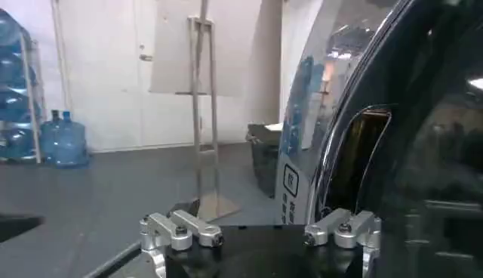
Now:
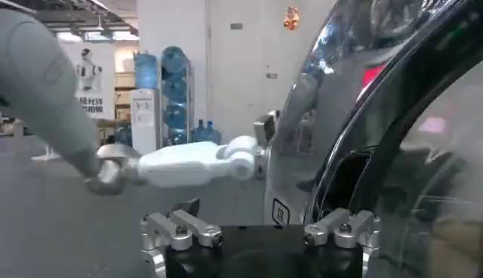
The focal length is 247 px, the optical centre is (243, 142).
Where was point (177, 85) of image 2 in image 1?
[7, 63]
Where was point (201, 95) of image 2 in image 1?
[52, 78]
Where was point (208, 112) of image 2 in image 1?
[66, 100]
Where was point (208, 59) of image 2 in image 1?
[59, 32]
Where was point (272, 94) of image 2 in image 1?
[149, 78]
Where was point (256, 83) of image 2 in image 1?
[129, 65]
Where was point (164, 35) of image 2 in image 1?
out of view
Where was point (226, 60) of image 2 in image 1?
[85, 36]
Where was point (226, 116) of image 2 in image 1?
[93, 105]
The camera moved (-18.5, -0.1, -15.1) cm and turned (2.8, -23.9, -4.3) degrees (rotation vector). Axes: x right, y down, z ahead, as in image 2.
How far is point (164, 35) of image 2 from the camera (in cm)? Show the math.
In image 1: out of view, so can't triangulate
Estimated depth ~ 344.4 cm
